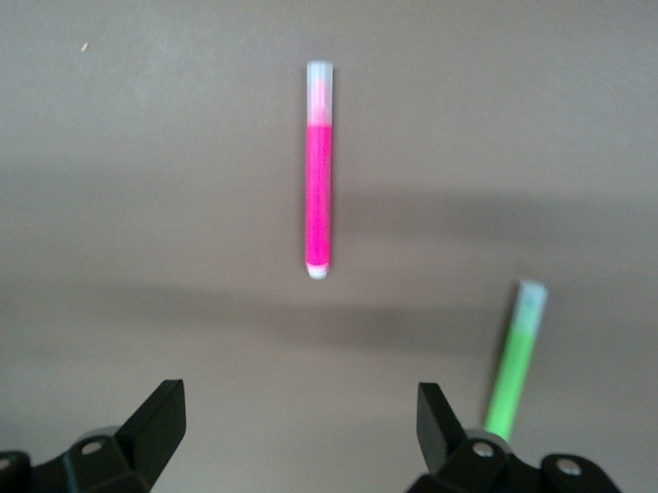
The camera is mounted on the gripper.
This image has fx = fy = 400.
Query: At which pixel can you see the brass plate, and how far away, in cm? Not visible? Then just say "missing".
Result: missing
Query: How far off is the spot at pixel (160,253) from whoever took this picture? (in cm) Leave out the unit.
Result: 27.7
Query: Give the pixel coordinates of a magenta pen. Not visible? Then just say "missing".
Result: (320,169)
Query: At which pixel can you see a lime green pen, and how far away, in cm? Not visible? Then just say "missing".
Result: (516,362), 28.9 centimetres
